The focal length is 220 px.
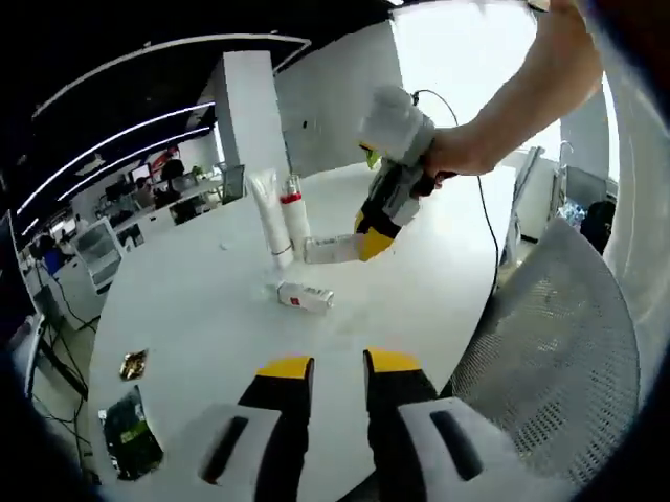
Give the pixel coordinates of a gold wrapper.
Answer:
(133,363)

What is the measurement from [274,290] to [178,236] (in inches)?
26.61

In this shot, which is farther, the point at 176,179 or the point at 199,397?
the point at 176,179

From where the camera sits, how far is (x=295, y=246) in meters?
0.430

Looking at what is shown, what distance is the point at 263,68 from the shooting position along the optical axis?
84.41 inches

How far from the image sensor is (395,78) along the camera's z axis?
76.52 inches

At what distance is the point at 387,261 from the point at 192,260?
19.76 inches

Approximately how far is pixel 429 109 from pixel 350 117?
1.103 m

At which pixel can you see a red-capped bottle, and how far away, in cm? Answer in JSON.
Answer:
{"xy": [295, 214], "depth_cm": 40.3}

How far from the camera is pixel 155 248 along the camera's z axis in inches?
25.97

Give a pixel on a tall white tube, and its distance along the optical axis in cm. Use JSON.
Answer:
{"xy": [270, 214], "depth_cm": 37.1}

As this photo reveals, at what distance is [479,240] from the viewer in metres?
0.421

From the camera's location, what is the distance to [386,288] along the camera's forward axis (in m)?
0.335

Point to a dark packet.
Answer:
[132, 443]

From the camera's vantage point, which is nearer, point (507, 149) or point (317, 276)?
point (507, 149)

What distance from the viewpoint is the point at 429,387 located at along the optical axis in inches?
2.78

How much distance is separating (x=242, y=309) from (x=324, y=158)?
10.629ft

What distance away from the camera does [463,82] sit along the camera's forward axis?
148.6cm

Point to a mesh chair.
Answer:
(555,335)

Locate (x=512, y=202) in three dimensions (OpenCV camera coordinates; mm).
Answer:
(652, -183, 624)

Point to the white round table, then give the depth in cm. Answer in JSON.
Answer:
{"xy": [209, 314], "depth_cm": 32.0}

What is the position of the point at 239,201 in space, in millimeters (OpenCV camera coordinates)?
(-512, -257, 1039)

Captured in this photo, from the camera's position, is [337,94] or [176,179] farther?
[176,179]
